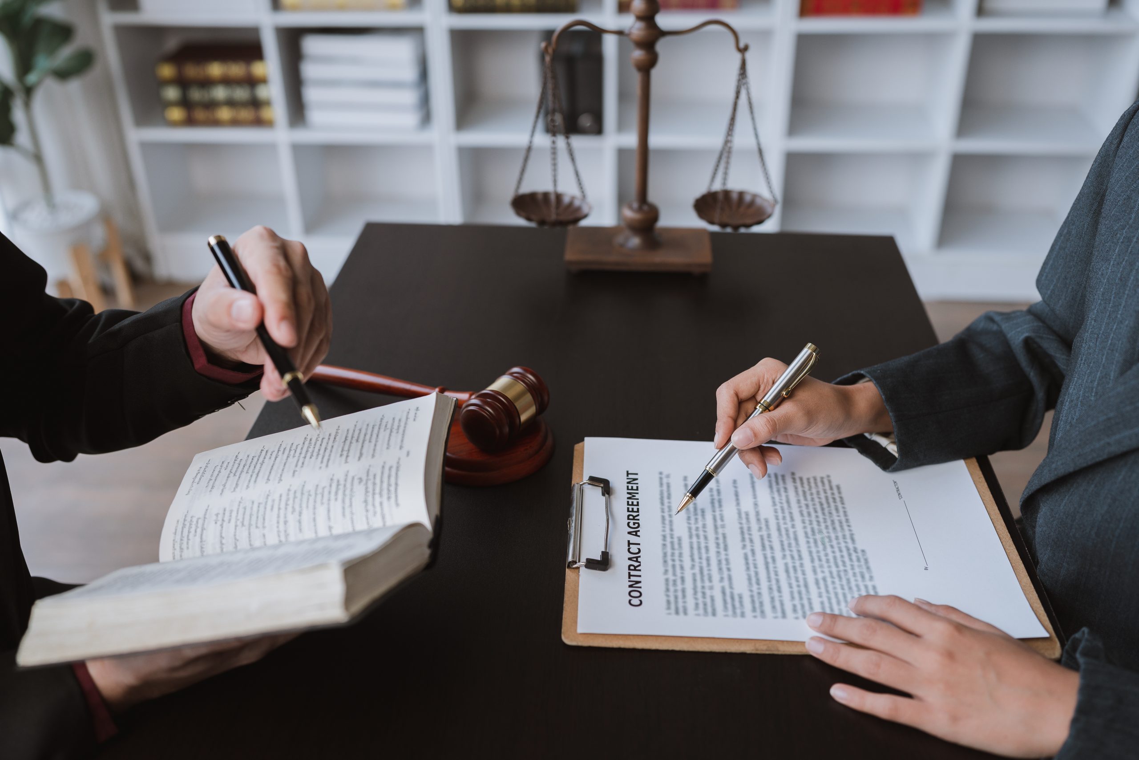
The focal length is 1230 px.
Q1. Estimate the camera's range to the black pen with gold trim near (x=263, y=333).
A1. The depth is 82 centimeters.

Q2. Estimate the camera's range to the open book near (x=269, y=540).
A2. The depth is 76 centimeters.

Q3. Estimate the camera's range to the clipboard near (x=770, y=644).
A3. The depth is 75 centimeters.

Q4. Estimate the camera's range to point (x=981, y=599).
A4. The depth is 79 centimeters.

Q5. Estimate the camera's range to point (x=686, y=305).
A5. The depth is 115 centimeters.

